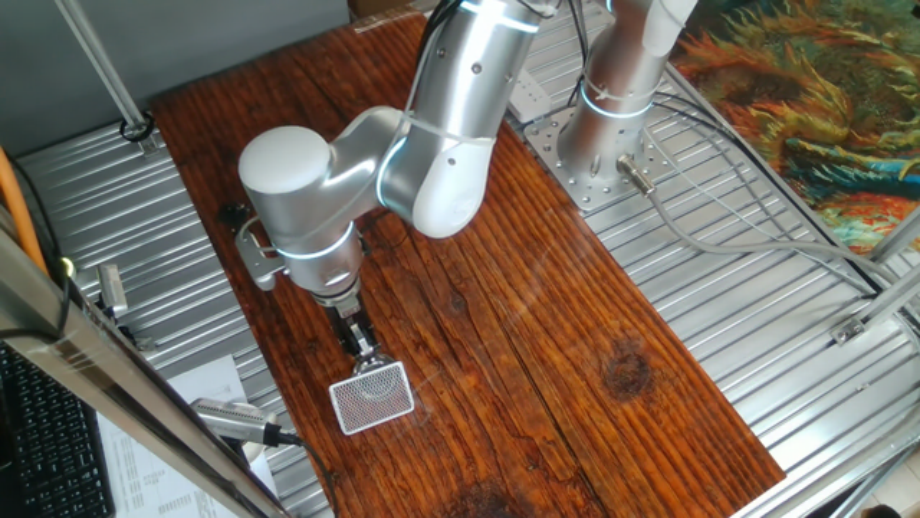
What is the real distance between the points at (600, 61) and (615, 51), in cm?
4.0
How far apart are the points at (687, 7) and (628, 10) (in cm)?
8.8
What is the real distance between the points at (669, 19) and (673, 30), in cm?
4.7
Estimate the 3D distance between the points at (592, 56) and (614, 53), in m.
0.055
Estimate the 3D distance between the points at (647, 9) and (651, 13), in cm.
0.8
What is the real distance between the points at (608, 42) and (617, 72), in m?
0.049
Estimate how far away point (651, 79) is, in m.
1.050
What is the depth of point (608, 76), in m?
1.049
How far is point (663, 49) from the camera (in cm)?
99.8
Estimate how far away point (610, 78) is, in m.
1.049
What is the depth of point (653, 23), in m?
0.926
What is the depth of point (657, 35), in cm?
95.0
